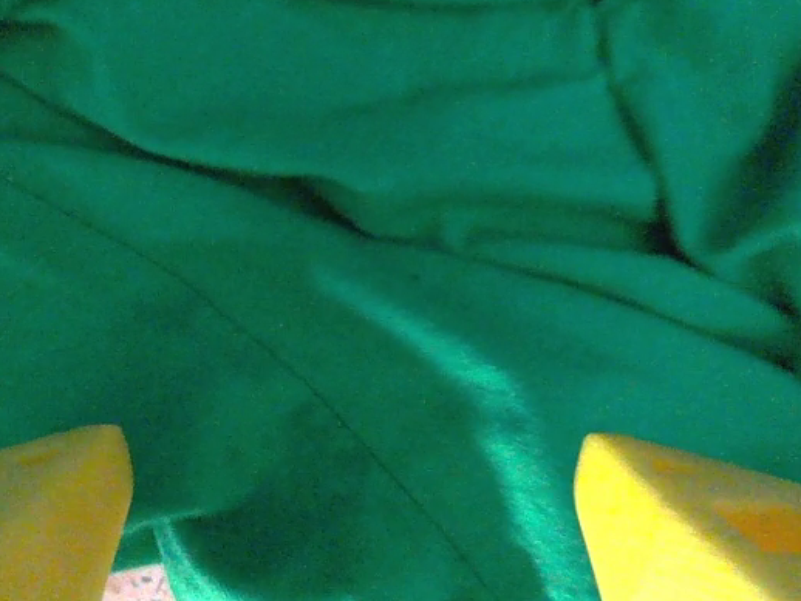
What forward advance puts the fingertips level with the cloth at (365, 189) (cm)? About 5.2 centimeters.
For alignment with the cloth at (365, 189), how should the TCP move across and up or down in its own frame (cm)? Right: 0.3 centimeters; up: 2.4 centimeters.
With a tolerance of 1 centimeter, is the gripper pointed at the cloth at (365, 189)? No.
